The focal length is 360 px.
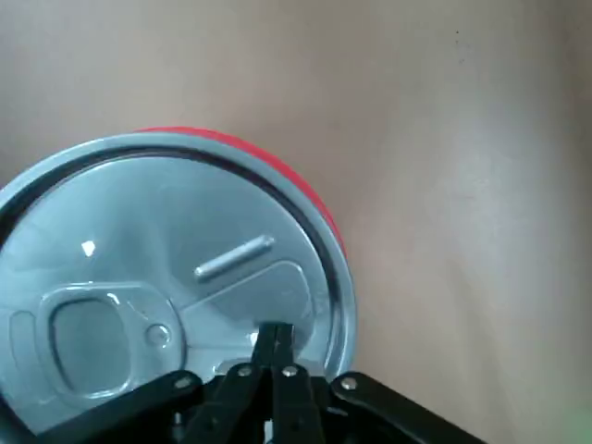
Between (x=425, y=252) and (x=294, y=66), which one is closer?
(x=294, y=66)

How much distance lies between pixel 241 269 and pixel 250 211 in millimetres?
27

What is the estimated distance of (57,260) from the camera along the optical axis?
0.523 ft

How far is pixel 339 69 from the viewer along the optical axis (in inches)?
13.89

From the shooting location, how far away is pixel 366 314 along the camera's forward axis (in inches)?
14.85

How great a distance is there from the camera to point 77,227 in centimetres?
15.9

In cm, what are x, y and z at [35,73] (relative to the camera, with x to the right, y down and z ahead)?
(-24.0, -14.1, 32.6)

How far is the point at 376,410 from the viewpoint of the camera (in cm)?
9.0

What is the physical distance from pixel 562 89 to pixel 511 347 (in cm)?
28.5

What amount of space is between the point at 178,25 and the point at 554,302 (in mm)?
488

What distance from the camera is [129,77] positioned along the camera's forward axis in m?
0.334

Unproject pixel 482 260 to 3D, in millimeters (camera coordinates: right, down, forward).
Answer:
(199, 36, 385)

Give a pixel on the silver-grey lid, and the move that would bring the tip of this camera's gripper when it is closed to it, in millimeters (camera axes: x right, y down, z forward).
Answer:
[166,286], offset (-52, -24, 8)

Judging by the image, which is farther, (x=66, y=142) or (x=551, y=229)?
(x=551, y=229)

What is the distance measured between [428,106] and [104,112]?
1.042 feet

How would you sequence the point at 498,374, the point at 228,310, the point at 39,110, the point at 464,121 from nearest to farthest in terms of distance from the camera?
the point at 228,310
the point at 39,110
the point at 464,121
the point at 498,374

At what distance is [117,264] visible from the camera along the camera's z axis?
16.2 cm

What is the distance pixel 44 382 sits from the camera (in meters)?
0.159
